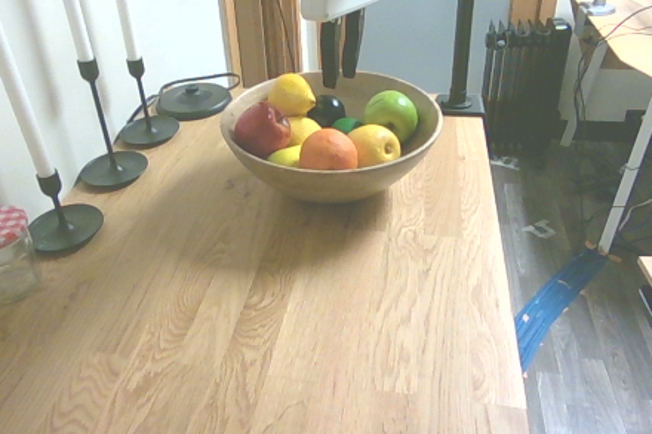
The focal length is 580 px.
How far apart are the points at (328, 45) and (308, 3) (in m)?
0.082
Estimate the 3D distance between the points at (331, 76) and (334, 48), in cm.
4.1
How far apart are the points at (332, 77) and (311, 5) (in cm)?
12.2
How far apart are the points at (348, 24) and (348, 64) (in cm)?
5.6
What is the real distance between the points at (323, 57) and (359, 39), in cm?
8.0
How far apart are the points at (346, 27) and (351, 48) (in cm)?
3.0
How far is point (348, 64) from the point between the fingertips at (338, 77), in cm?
3.1
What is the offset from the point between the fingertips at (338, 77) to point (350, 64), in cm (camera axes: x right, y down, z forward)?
1.8, -2.1, 1.5
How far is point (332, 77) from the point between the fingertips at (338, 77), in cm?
3.8
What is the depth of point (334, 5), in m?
0.694
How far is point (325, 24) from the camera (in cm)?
73.2
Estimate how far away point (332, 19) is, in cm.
72.3
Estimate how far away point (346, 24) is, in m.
0.803
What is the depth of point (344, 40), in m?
0.813
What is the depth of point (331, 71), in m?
0.766
